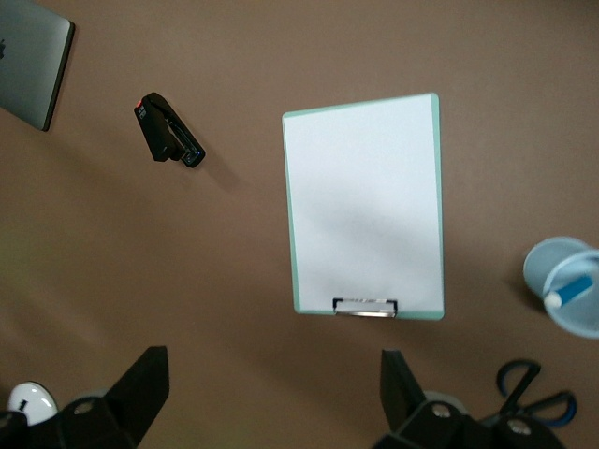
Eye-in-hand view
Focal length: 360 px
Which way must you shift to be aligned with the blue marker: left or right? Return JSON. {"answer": "right"}
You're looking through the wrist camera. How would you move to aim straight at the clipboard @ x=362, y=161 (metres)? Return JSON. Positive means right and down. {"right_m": 0.101, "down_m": -0.110}
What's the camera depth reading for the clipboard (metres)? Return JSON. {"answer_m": 0.517}
